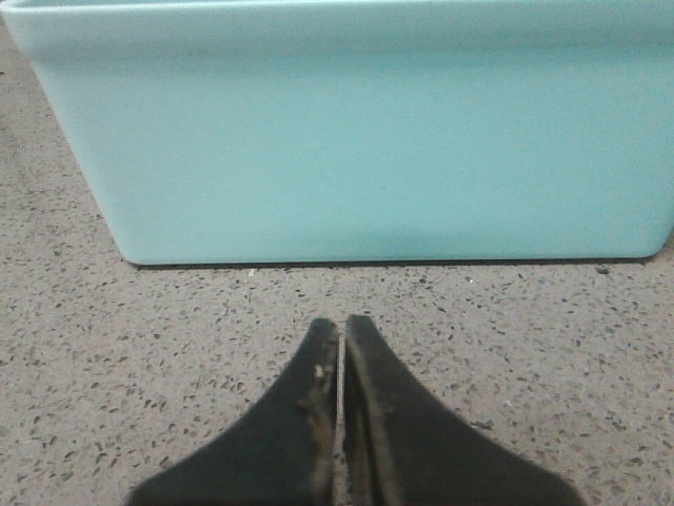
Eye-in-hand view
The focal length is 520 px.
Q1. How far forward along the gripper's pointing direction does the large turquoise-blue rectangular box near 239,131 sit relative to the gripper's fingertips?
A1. 8.0 cm

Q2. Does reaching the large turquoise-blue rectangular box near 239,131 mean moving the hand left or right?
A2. left

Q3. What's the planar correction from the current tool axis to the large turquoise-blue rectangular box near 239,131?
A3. 3.2 cm left, 4.2 cm up

